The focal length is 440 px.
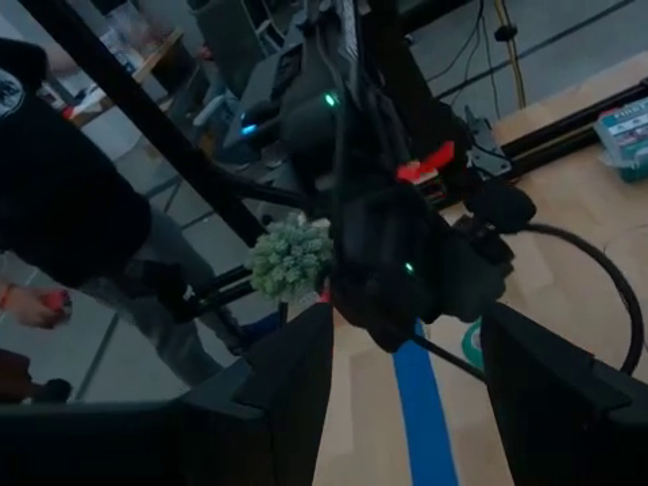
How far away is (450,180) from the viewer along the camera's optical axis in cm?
72.2

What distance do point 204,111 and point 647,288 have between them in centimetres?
258.0

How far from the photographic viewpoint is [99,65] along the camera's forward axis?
59.5 cm

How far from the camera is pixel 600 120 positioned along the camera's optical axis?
0.621 meters

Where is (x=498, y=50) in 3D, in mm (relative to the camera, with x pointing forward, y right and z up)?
(2619, 1087, 1197)

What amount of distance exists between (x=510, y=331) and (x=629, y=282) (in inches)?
20.63

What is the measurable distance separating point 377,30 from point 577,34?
96.41 inches

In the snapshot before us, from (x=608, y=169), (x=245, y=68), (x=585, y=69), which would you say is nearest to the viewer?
(x=608, y=169)

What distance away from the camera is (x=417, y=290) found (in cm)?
28.3

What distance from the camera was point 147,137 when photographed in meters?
0.657

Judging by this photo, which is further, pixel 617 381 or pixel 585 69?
pixel 585 69

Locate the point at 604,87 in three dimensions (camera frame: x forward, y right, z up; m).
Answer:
(0.734, 0.500, 0.279)

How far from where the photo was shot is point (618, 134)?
58.0 centimetres

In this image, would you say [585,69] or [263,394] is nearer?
[263,394]

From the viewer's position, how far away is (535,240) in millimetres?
606

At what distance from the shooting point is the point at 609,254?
20.75 inches

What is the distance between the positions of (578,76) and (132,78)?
2173 millimetres
